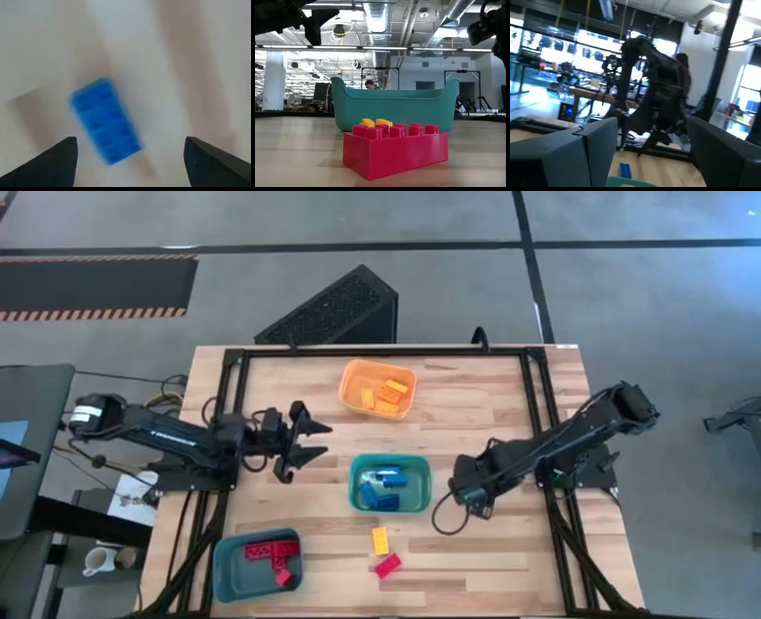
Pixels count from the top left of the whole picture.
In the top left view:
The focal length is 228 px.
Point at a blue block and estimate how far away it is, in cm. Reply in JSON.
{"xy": [106, 122], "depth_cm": 16.9}
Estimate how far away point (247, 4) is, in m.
0.18
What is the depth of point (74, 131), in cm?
19.0
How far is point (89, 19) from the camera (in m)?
0.17
